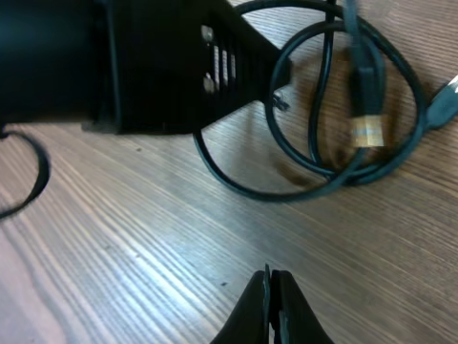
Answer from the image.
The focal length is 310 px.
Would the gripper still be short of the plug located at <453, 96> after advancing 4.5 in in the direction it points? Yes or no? No
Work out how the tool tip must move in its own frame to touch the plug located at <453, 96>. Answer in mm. Right by 92 mm, up by 40 mm, forward by 88 mm
